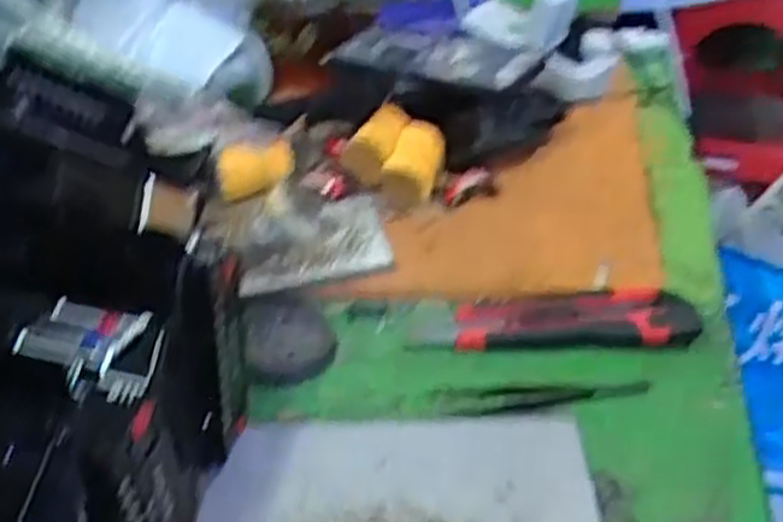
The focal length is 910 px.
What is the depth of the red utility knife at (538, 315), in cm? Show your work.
Opposite edges: (413, 322), (700, 317)
Real size parallel to the image plane ≈ 17.3 cm
Size in the image = sqrt((700 - 413)^2 + (322 - 317)^2) = 287 px
Depth = focal length * real size / size in the image = 910 * 17.3 / 287 = 54.9 cm
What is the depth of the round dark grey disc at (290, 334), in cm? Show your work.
Opposite edges: (245, 340), (337, 340)
Real size parallel to the image plane ≈ 5.8 cm
Size in the image = 337 - 245 = 92 px
Depth = focal length * real size / size in the image = 910 * 5.8 / 92 = 57.4 cm
